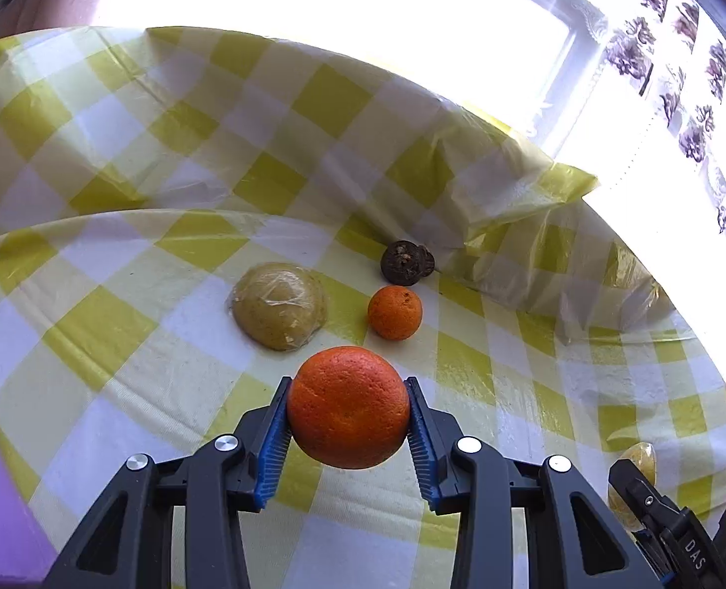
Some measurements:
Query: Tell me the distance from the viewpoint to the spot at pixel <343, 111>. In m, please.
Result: Approx. 0.247 m.
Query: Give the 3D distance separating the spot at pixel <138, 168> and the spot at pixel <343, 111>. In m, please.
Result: Approx. 0.190 m.
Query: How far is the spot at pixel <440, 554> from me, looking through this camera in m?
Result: Approx. 0.110 m.
